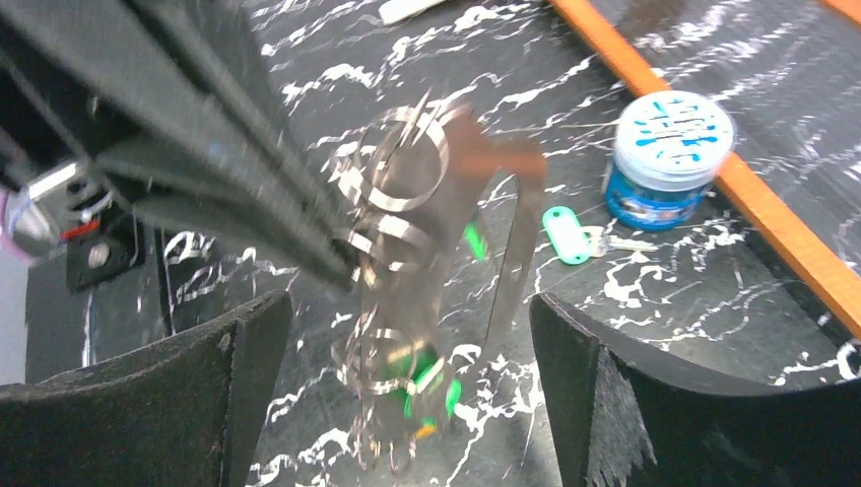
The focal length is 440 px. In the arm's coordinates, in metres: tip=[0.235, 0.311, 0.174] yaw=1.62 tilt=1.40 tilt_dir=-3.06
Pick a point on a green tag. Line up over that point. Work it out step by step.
Green tag: pixel (566, 235)
Spot straight below the gripper: (408, 300)
Gap right in the picture ≈ 0.080 m
Gap up in the picture ≈ 0.104 m
Picture right, in the arm's axes = (cos(yaw), sin(yaw)) = (cos(1.62), sin(1.62)) = (-0.049, 0.999)
Picture up, in the arm's axes = (-sin(yaw), cos(yaw)) = (-0.999, -0.049)
Move = gap right × picture right + gap up × picture up = 0.080 × (-0.049, 0.999) + 0.104 × (-0.999, -0.049) = (-0.108, 0.075) m
Target = tip + move = (0.235, 0.311) + (-0.108, 0.075) = (0.127, 0.386) m
Distance to move = √((-0.108)² + 0.075²) = 0.131 m
Lined up before moving (within 0.02 m)? 0.131 ≥ 0.02, so no
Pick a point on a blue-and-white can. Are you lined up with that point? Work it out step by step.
Blue-and-white can: pixel (673, 142)
Spot straight below the gripper: (408, 300)
Gap right in the picture ≈ 0.140 m
Gap up in the picture ≈ 0.121 m
Picture right, in the arm's axes = (cos(yaw), sin(yaw)) = (cos(1.62), sin(1.62)) = (-0.049, 0.999)
Picture up, in the arm's axes = (-sin(yaw), cos(yaw)) = (-0.999, -0.049)
Move = gap right × picture right + gap up × picture up = 0.140 × (-0.049, 0.999) + 0.121 × (-0.999, -0.049) = (-0.128, 0.134) m
Target = tip + move = (0.235, 0.311) + (-0.128, 0.134) = (0.107, 0.445) m
Distance to move = √((-0.128)² + 0.134²) = 0.185 m
Lined up (within 0.02 m)? 0.185 ≥ 0.02, so no
